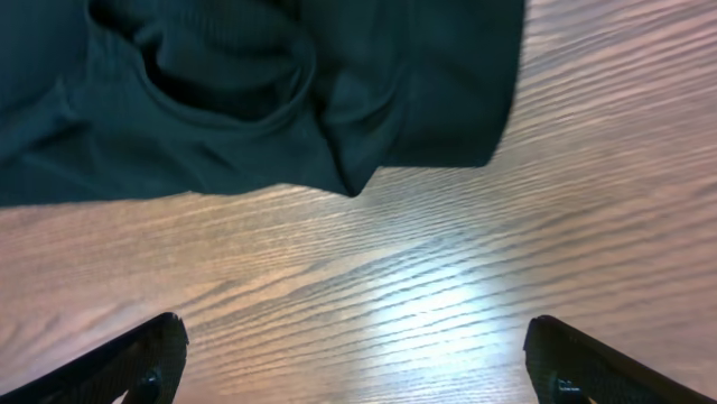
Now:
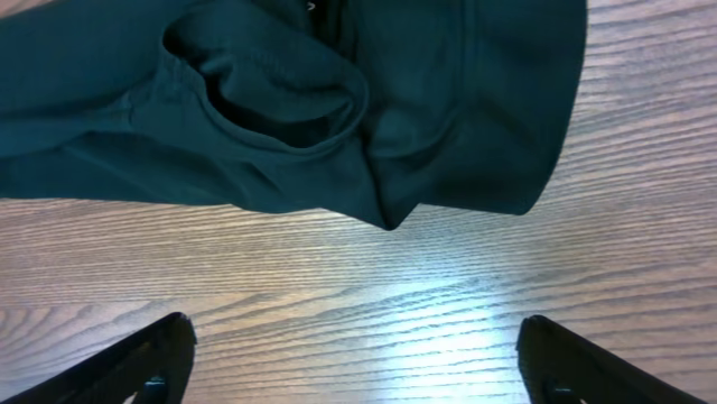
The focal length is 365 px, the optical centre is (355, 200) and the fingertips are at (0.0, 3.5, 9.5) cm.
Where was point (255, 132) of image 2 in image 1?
[203, 110]
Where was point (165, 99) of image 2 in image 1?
[102, 77]
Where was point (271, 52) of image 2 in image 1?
[203, 10]
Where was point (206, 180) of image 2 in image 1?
[157, 168]
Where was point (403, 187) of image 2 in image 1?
[360, 152]
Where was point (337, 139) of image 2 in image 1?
[289, 108]
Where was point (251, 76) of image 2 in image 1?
[186, 42]
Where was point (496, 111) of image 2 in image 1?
[441, 64]
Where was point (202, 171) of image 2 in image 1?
[151, 159]
